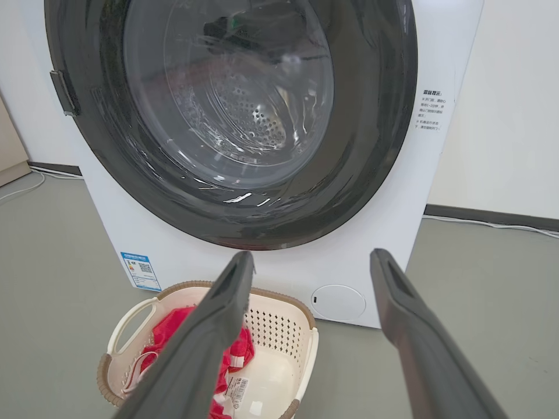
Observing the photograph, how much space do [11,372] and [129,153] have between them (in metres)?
0.516

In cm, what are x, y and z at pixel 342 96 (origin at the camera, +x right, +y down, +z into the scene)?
(7.4, -13.3, 33.0)

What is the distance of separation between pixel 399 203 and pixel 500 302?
0.476 m

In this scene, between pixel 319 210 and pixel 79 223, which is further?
pixel 79 223

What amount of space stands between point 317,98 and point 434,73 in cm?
14.7

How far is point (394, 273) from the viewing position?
0.085 meters

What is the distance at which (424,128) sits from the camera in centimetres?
35.4

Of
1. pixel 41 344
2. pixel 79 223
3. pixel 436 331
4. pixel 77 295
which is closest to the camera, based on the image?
pixel 436 331

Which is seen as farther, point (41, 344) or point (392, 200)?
point (41, 344)

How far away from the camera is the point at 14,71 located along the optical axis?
0.947 m

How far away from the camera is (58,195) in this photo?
115.6cm

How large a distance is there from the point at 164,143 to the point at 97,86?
11.6cm

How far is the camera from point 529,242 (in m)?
0.782

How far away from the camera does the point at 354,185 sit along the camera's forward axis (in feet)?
1.240

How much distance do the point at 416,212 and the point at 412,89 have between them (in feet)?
0.612

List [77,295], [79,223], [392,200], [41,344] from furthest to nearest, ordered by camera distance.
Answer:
[79,223] > [77,295] > [41,344] > [392,200]

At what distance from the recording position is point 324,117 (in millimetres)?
373

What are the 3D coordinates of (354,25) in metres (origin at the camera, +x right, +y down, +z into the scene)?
(0.077, -0.191, 0.284)

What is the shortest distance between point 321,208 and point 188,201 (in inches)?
8.77

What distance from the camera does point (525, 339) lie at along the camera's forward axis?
1.799 ft

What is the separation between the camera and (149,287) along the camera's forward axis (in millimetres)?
694

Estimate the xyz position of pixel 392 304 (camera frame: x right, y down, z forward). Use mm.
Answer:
(31, 26, 77)

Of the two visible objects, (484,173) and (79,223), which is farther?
(79,223)
